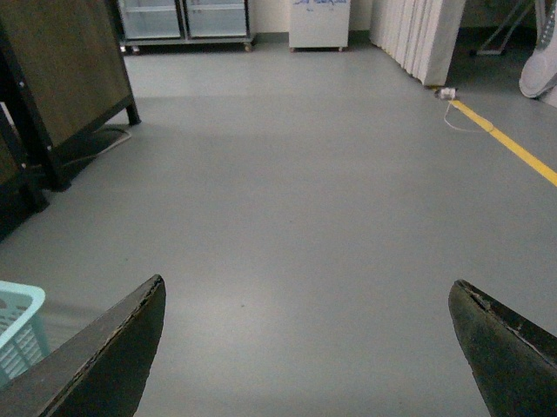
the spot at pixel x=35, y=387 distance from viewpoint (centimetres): 6.1
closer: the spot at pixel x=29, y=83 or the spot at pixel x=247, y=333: spot at pixel x=247, y=333
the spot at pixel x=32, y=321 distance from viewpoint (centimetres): 50.7
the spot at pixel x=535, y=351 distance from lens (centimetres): 7.0
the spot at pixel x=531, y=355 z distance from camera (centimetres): 7.1
